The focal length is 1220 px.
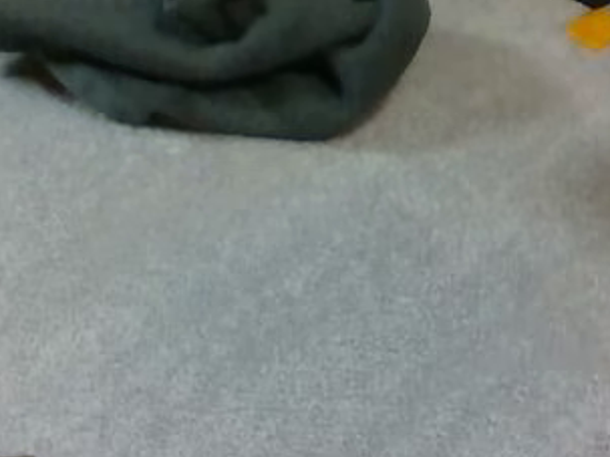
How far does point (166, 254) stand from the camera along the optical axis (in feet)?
1.844

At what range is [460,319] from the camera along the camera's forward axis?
54.8cm

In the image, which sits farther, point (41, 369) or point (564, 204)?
point (564, 204)

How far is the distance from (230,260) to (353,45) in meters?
0.138

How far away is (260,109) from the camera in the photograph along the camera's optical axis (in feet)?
2.018

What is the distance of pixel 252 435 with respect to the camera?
494 millimetres

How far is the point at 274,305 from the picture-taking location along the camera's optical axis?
0.546m

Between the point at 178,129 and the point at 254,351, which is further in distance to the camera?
the point at 178,129

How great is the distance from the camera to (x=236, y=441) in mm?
492

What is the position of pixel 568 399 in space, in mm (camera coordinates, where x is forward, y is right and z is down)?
(520, 113, 73)

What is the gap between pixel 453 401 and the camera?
51.4 centimetres

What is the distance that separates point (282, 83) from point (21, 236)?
15.3 centimetres

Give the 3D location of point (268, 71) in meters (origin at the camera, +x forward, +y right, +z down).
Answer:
(0.618, -0.018, -0.079)

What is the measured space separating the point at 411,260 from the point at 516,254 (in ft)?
0.169

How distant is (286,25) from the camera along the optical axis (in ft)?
1.999

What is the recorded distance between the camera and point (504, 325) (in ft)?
1.793

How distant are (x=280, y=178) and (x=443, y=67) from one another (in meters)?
0.134

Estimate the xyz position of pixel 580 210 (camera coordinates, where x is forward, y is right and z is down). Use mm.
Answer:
(605, 137, -9)

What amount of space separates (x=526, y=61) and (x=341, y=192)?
0.160 metres

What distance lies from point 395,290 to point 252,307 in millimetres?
66

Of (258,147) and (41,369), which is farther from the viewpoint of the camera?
(258,147)
